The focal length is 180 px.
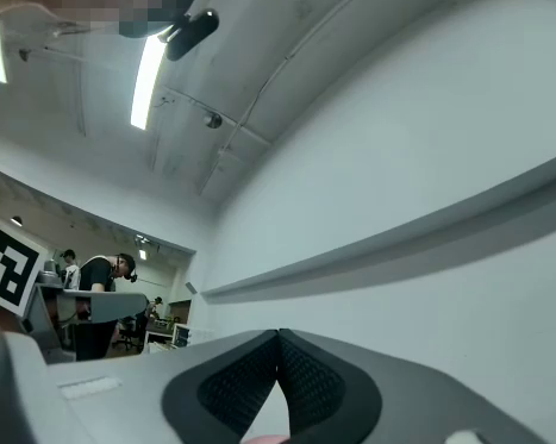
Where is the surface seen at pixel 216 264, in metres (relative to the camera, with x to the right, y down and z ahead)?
(-0.772, 0.525, 2.115)

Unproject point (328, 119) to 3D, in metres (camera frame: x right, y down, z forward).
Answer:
(0.376, -0.785, 1.263)

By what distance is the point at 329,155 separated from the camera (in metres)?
1.063

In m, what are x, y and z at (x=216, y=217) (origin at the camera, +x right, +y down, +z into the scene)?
(-1.106, -0.095, 3.120)

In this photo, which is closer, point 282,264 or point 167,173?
point 282,264

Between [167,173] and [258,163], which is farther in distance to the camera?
[167,173]

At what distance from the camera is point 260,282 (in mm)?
1401

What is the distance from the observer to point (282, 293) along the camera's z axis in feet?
3.745

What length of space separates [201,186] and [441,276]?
10.639ft

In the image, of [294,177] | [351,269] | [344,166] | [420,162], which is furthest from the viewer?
[294,177]

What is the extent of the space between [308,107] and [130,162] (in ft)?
9.565

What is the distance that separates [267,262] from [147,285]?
20.336 ft

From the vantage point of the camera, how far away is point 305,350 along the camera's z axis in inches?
2.89

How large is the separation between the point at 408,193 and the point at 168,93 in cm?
243.1

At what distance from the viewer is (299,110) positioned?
1751 mm

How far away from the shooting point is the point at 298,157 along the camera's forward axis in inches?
55.43

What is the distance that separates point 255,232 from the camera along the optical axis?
1489 mm

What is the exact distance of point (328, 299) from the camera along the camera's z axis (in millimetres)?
843

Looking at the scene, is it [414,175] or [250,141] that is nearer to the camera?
[414,175]

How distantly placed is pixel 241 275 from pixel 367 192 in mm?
1117

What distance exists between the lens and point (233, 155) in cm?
221.6

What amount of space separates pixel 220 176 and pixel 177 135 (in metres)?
0.859

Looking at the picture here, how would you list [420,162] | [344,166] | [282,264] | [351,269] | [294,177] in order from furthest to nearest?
1. [294,177]
2. [282,264]
3. [344,166]
4. [351,269]
5. [420,162]
